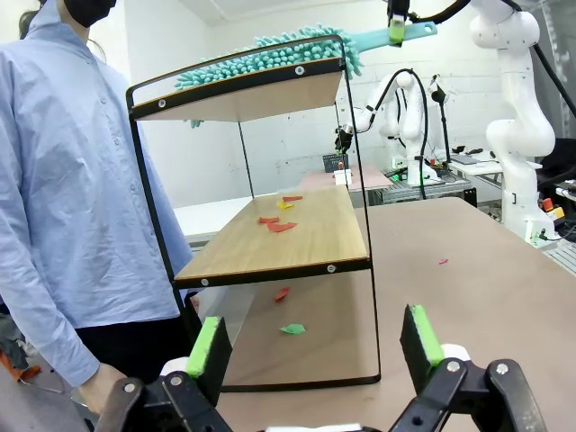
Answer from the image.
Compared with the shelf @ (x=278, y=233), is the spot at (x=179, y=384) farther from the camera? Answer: No
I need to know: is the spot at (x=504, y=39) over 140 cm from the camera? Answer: No
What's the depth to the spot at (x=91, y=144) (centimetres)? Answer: 42 cm, roughly.
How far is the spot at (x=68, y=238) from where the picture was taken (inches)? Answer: Maybe 15 in.
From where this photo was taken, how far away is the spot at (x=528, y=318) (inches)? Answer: 14 in from the camera.
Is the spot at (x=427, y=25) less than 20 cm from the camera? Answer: No
